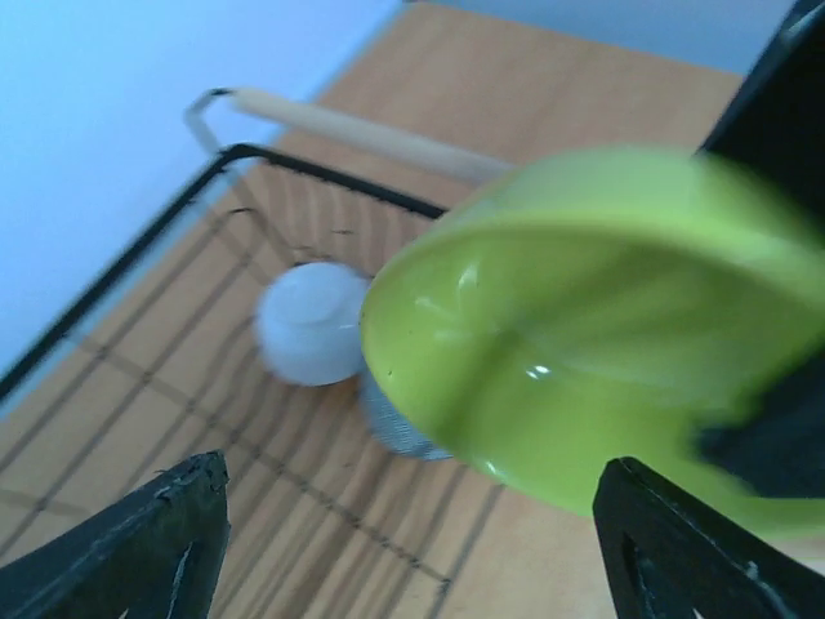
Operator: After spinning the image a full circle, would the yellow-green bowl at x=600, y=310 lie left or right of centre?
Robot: right
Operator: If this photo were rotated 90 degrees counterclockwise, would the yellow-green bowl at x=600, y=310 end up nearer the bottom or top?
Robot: top
